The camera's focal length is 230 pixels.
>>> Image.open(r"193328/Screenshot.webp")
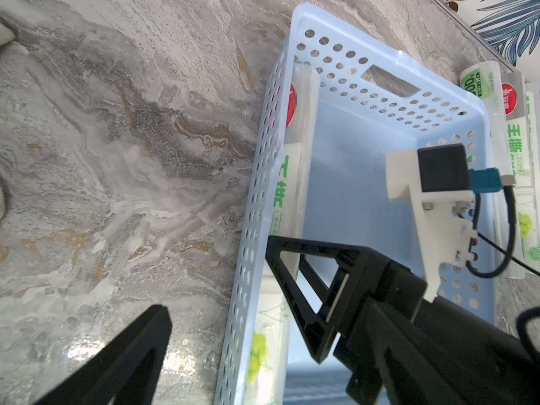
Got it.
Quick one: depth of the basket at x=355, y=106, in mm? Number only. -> 266
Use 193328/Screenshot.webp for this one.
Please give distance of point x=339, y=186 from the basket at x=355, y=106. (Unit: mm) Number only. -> 92
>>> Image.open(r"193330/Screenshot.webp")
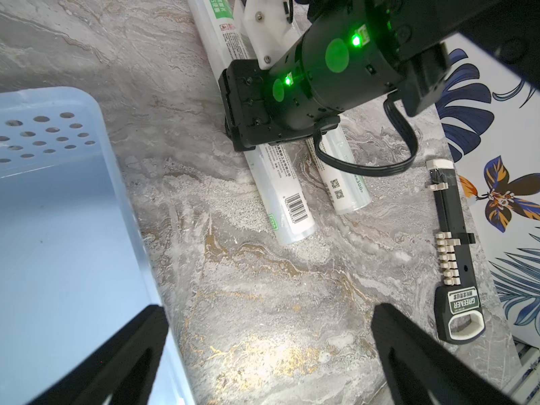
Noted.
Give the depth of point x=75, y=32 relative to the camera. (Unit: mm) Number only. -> 230
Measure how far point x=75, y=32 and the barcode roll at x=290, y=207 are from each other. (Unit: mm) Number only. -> 286
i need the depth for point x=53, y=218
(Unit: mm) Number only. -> 202
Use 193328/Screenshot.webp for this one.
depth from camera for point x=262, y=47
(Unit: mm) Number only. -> 246
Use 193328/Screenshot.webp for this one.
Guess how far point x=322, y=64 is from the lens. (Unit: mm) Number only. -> 213
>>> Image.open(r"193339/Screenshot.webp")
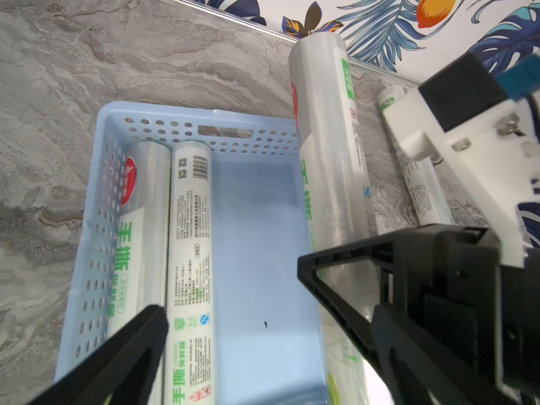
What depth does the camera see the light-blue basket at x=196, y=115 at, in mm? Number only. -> 243
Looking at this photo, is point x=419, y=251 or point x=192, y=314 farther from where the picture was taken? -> point x=192, y=314
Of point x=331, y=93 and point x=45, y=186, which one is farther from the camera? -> point x=45, y=186
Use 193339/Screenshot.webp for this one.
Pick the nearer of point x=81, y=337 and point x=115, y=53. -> point x=81, y=337
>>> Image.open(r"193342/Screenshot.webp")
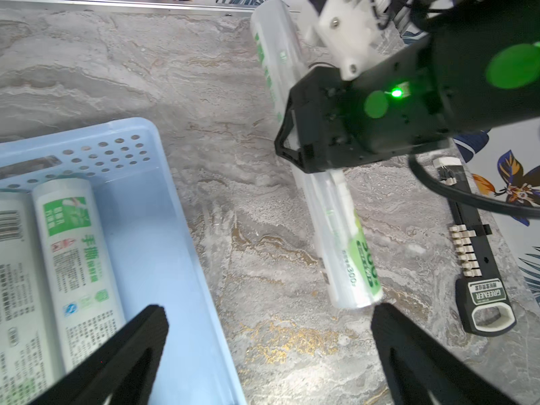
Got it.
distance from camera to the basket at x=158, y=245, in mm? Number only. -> 273
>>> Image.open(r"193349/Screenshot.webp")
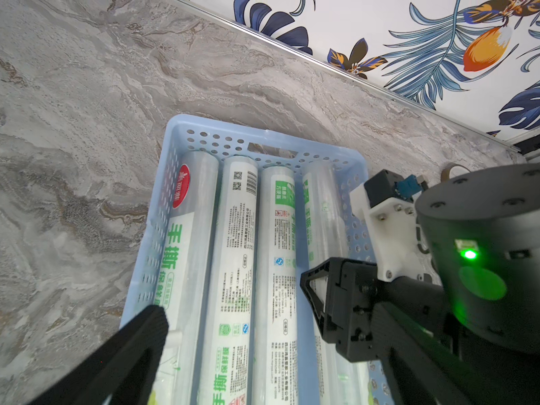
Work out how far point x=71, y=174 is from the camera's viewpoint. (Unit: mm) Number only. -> 271
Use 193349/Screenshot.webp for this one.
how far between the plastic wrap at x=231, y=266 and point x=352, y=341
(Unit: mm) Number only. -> 128
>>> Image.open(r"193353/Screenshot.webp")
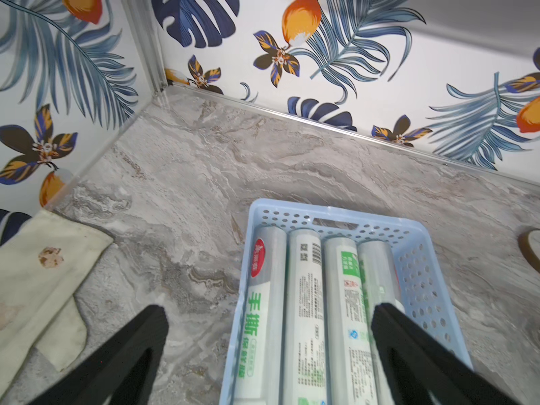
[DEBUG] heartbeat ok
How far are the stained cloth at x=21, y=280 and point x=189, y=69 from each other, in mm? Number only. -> 507
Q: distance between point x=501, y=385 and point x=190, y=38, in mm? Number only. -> 781
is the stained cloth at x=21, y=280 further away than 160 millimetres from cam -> Yes
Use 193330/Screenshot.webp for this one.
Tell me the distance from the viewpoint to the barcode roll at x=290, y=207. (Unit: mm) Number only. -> 249
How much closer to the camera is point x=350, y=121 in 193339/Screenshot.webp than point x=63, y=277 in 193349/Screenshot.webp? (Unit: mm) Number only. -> 70
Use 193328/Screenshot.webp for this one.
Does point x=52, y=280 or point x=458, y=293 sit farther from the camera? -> point x=458, y=293
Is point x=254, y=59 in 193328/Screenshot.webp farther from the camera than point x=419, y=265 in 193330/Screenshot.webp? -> No
